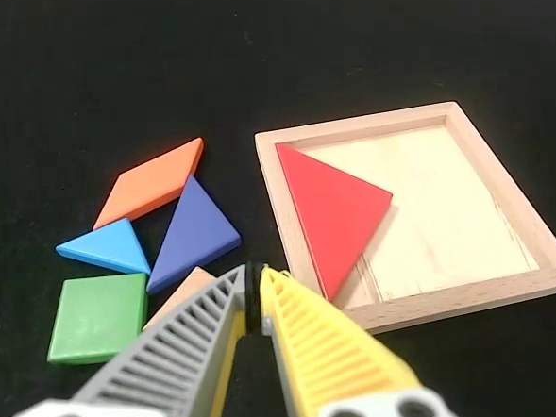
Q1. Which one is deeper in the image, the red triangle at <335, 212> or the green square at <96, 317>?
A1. red triangle

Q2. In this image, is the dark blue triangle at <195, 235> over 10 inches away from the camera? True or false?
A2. false

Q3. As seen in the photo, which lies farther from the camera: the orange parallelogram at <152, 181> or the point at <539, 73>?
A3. point at <539, 73>

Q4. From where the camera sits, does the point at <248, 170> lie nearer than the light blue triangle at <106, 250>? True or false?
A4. false

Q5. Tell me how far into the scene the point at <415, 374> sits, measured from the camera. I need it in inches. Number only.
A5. 6.6

